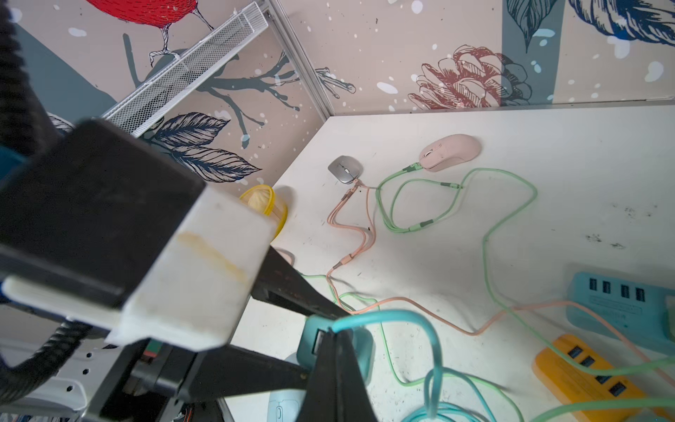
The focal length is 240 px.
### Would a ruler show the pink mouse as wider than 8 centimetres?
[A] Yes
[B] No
B

